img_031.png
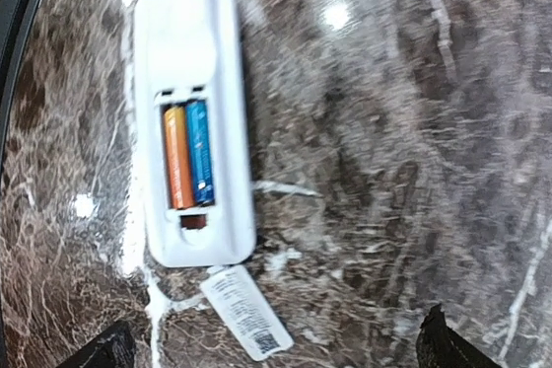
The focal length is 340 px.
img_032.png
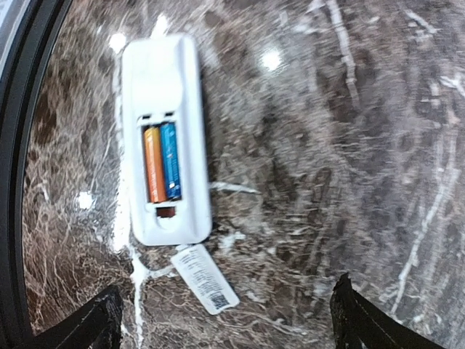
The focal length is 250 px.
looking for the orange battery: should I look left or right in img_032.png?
left
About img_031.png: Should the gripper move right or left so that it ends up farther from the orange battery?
right
